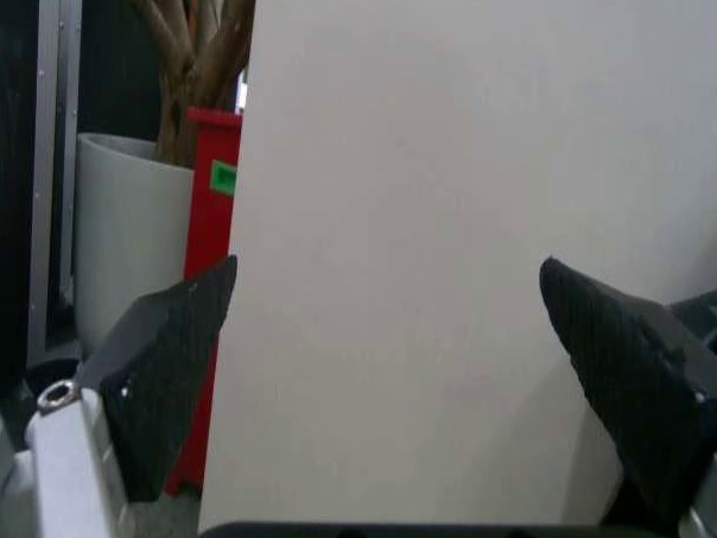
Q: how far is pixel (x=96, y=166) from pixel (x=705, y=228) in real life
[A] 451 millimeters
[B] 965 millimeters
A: [B]
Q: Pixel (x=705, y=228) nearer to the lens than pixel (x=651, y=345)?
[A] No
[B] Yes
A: [A]
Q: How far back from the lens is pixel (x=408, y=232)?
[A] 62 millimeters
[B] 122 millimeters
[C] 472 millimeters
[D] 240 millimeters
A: [C]
